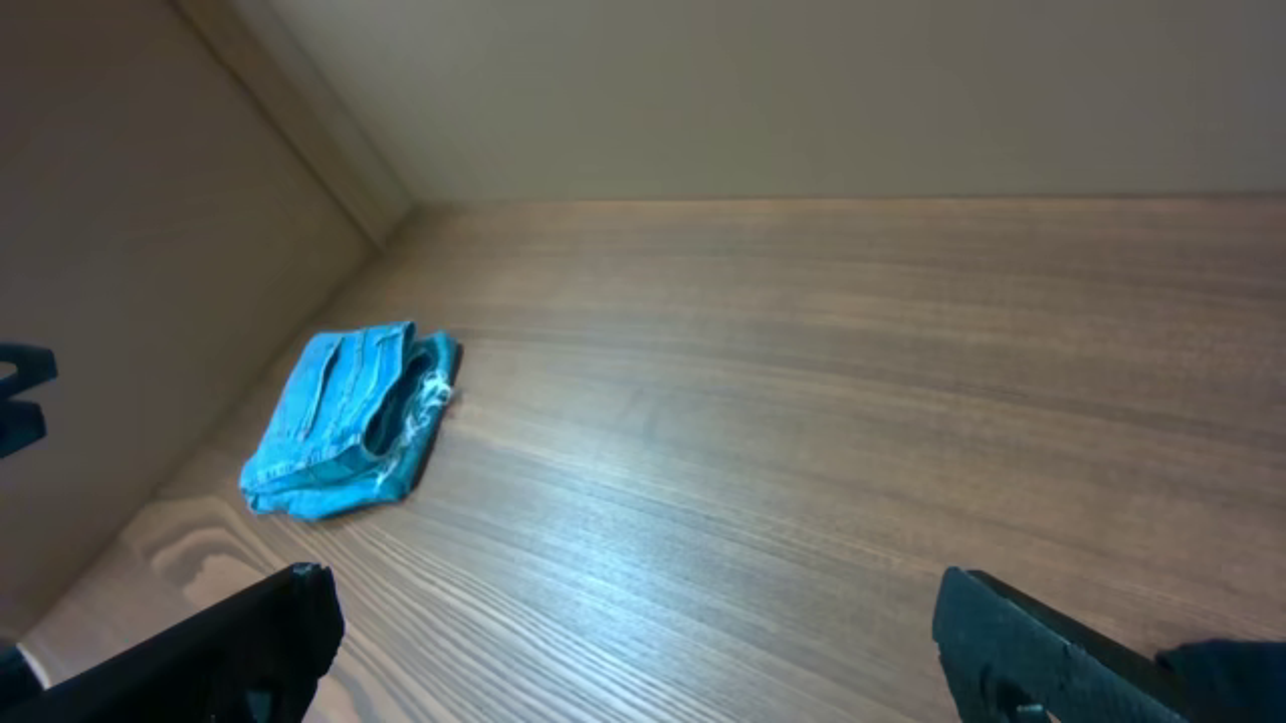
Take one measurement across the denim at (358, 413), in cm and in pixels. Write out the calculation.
Actual size ≈ 23.2 cm
Opposite edges: (306, 519), (405, 321)
Size in the image = √((405 − 306)² + (519 − 321)²) = 221 px
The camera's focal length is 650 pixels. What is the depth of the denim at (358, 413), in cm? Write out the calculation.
Depth = focal length × actual size ÷ size in the image = 650 × 23.2 ÷ 221 = 68.2 cm
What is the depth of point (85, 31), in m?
0.750
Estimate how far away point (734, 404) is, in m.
0.574
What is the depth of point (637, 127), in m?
0.750
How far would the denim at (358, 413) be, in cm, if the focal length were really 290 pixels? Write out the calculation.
Depth = focal length × actual size ÷ size in the image = 290 × 23.2 ÷ 221 = 30.4 cm
